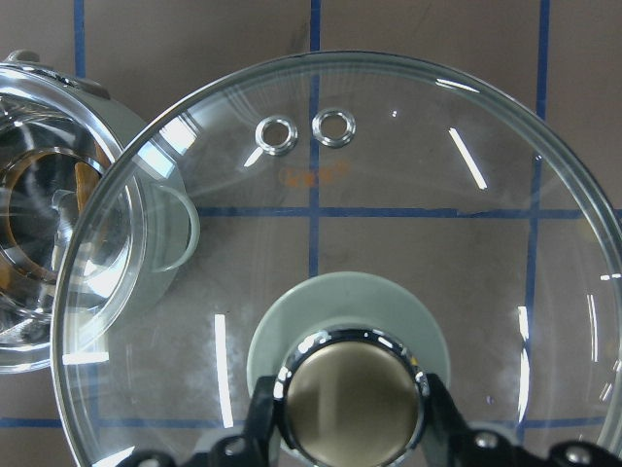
distance camera the point at 411,408
approx. 0.130 meters
Let me know the depth of the point at 240,31.
approx. 0.458 meters
Estimate, in the real 3D scene, the distance from the point at 387,304 to the point at 411,408.
approx. 0.036 meters
Estimate depth: the point at 387,304.
approx. 0.155 meters
Range to the point at 257,452?
approx. 0.107 meters
Compare the point at 449,247 with the point at 21,359: which one is closer to the camera?
the point at 21,359
